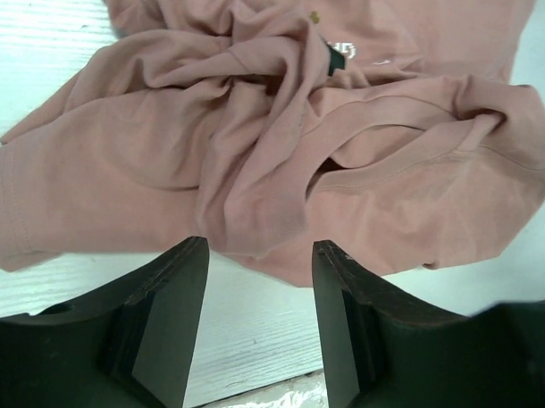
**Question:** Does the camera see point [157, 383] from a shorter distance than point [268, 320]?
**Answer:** yes

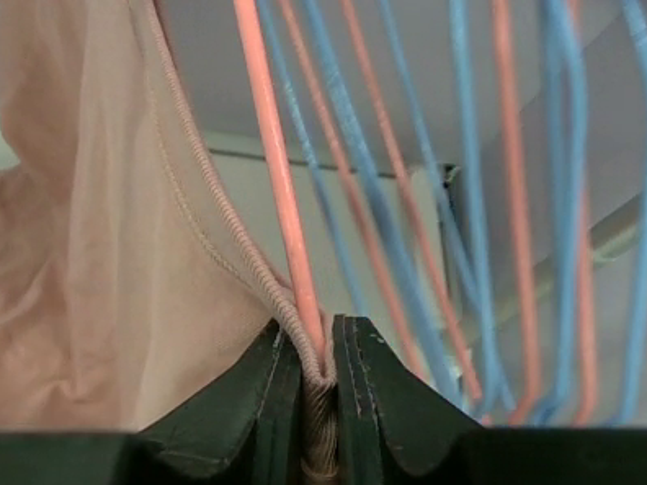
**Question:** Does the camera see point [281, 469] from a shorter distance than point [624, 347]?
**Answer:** yes

